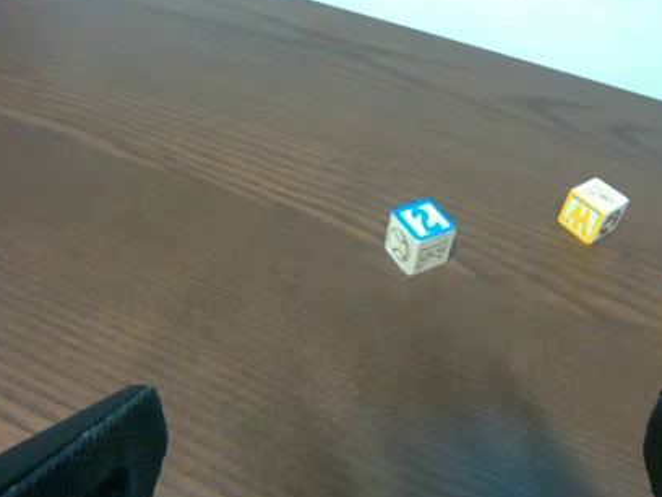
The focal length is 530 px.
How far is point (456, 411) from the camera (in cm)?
25.7
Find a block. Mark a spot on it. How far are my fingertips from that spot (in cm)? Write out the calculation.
Where the fingertips would meet: pixel (397, 416), depth: about 9.5 cm
Block: pixel (421, 229), depth: about 30.3 cm
Forward = object depth - fingertip depth = 30.3 - 9.5 = 20.8 cm
Right of the fingertips: about 1.1 cm
Down from the fingertips: about -3.4 cm
Total distance = sqrt(forward^2 + right^2 + down^2) = sqrt(20.8^2 + 1.1^2 + (-3.4)^2) = 21.1 cm
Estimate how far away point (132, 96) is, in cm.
41.0
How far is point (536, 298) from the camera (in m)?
0.320
